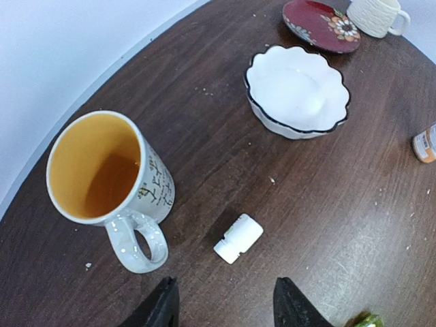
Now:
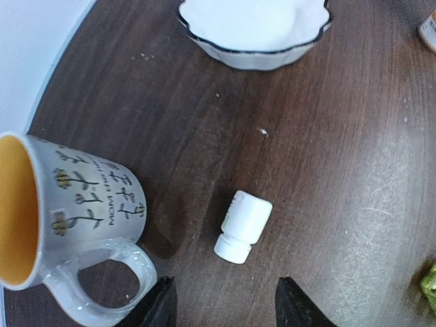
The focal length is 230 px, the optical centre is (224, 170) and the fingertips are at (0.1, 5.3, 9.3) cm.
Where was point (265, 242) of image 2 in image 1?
[249, 256]
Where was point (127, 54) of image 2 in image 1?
[192, 83]
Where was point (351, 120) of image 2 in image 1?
[335, 192]
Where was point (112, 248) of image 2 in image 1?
[140, 223]
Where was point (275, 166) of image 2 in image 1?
[272, 206]
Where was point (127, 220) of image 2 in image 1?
[163, 206]
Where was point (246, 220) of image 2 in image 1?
[244, 234]
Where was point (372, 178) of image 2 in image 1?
[336, 237]
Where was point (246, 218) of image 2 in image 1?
[245, 232]
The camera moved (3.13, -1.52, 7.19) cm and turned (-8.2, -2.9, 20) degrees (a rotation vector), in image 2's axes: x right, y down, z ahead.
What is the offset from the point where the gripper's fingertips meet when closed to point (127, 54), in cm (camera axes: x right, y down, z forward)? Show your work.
Same point in image 1: (192, 83)
Lens distortion: too large to triangulate
Depth by eye ≈ 22.0 cm
Right of the camera ≈ -10.9 cm
Down from the camera ≈ -13.0 cm
Offset = (right, down, depth) - fingertips = (-10.9, -13.0, 22.0) - (0.1, 5.3, 9.3) = (-11.0, -18.3, 12.7) cm
If I closed now, would that point be between the fingertips? no
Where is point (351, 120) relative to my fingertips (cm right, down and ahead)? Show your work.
Same point in image 1: (335, 192)
Lens distortion: too large to triangulate
Depth by eye ≈ 18.6 cm
Right of the camera ≈ 11.7 cm
Down from the camera ≈ -4.5 cm
Offset = (right, down, depth) - fingertips = (11.7, -4.5, 18.6) - (0.1, 5.3, 9.3) = (11.6, -9.8, 9.3) cm
If I closed now, would that point be between the fingertips? no
